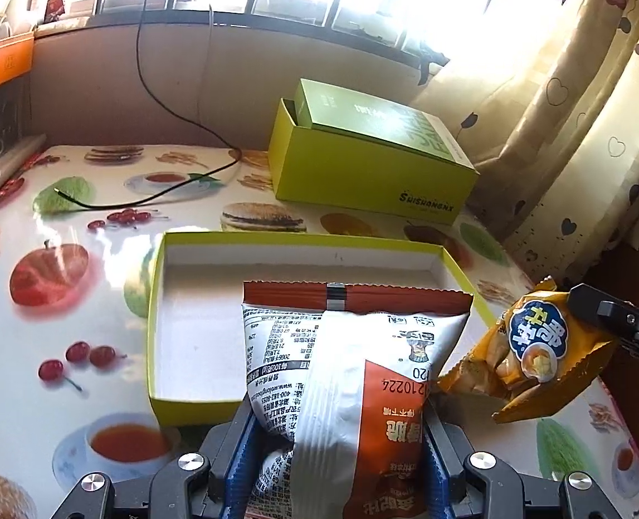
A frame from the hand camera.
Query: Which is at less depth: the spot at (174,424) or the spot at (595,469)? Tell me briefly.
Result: Going with the spot at (174,424).
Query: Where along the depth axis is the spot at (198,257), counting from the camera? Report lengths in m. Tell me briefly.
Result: I'd say 0.280 meters.
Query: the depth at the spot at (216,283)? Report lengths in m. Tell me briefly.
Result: Roughly 0.272 meters.
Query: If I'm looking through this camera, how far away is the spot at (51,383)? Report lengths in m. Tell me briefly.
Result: Roughly 0.164 meters from the viewpoint.
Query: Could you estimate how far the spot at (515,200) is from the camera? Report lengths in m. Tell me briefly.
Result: The depth is 0.673 meters.
